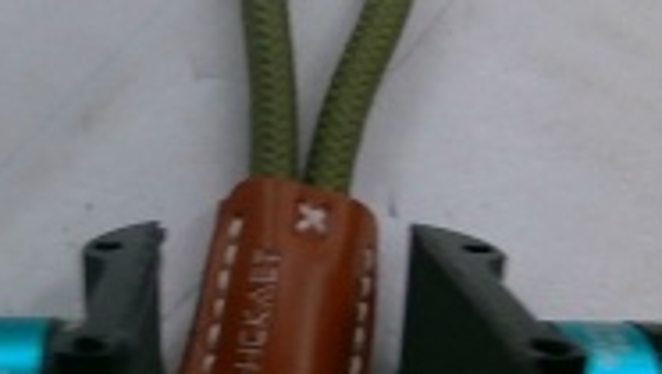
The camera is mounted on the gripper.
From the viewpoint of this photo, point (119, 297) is 0.073 meters away.
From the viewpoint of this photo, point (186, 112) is 0.121 meters away.
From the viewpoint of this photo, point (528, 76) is 0.133 meters away.
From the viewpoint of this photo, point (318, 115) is 0.125 meters away.
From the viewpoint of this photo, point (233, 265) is 0.101 meters away.
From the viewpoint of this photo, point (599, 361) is 0.078 meters away.
